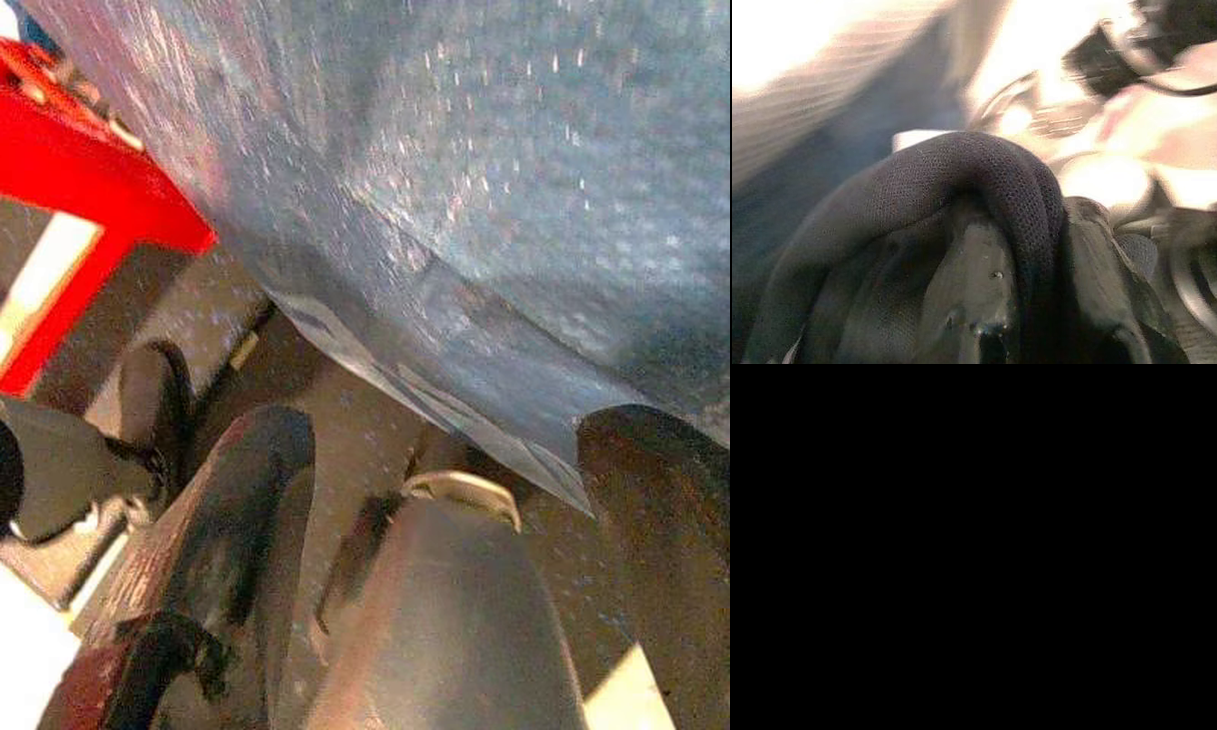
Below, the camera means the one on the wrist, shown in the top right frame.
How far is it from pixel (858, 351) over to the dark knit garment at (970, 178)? Roughly 2.2 inches in a straight line.
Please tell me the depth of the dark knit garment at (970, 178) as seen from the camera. Roughly 3.4 inches.
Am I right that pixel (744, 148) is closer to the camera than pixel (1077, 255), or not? no
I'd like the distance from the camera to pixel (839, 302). Pixel (839, 302) sits about 4.3 inches away.
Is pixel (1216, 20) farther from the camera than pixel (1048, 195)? yes
